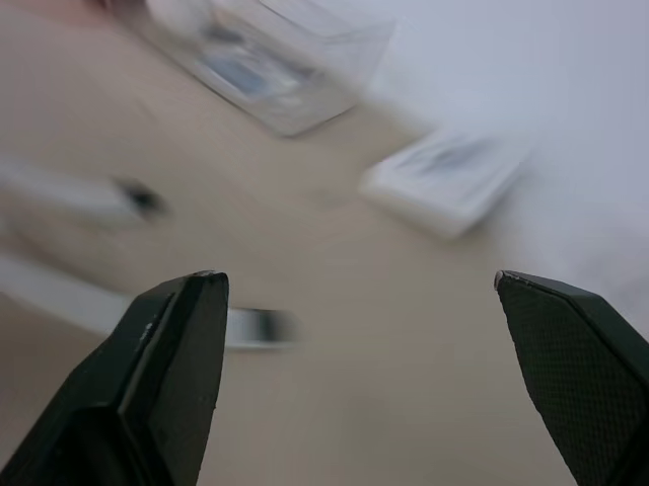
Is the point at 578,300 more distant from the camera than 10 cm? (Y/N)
N
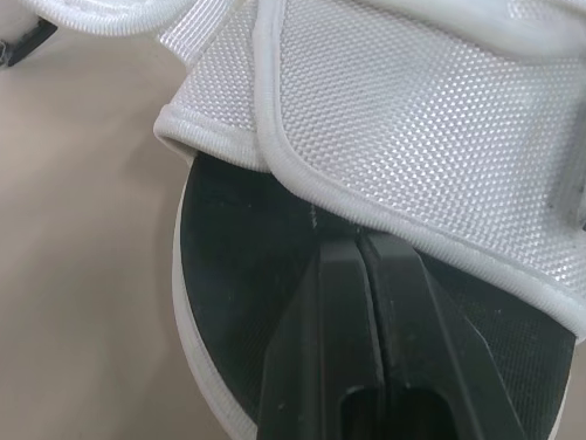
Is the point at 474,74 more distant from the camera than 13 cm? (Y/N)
N
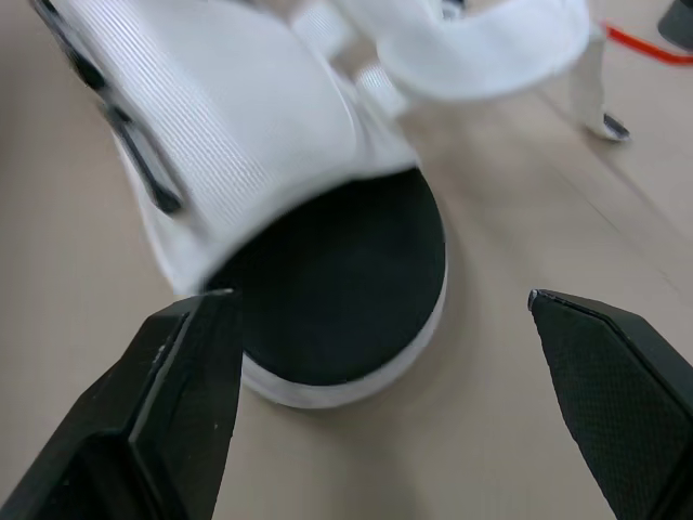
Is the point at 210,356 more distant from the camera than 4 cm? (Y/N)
Y
